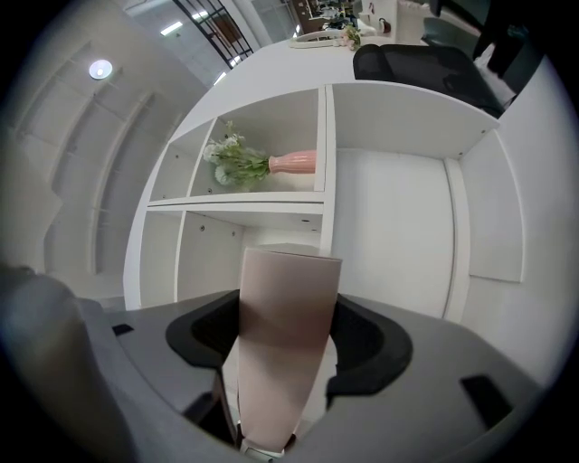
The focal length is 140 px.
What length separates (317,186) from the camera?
7.44 inches

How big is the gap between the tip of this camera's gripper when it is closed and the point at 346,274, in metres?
0.337

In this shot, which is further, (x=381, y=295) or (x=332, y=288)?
(x=381, y=295)

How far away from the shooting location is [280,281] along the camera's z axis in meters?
0.077

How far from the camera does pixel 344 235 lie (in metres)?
0.398

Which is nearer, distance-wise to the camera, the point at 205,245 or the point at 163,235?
the point at 205,245

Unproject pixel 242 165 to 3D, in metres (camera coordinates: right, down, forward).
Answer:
(-0.115, -0.163, 0.317)

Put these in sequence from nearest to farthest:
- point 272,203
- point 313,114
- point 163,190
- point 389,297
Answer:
point 272,203 < point 313,114 < point 389,297 < point 163,190

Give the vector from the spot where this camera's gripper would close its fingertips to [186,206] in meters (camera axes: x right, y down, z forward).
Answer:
(-0.235, -0.107, 0.173)

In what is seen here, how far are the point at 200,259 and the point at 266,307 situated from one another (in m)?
0.339

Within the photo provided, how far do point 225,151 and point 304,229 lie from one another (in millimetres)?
295

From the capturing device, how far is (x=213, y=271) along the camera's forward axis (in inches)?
14.73

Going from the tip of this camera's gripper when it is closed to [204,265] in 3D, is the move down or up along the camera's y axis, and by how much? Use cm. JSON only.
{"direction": "down", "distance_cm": 4.9}

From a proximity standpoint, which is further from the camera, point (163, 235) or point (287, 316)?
point (163, 235)

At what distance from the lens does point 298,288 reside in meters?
0.076

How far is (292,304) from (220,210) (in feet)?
0.748

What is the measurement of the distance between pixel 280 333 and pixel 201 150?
0.421 m

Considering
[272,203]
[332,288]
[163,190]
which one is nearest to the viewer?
[332,288]

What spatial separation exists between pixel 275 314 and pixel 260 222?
29.5cm

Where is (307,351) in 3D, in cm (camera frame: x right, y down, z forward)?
(1.3, 8.2, 7.3)

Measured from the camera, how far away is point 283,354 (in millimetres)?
74

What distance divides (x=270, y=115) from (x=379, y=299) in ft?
2.005

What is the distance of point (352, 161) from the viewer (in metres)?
0.419

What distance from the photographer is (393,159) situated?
37.4 cm

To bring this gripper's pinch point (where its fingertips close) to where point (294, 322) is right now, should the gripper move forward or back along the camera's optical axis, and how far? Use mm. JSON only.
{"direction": "back", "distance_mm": 32}

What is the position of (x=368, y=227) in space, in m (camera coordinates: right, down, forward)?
(0.244, -0.005, 0.379)

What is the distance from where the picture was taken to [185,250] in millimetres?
286
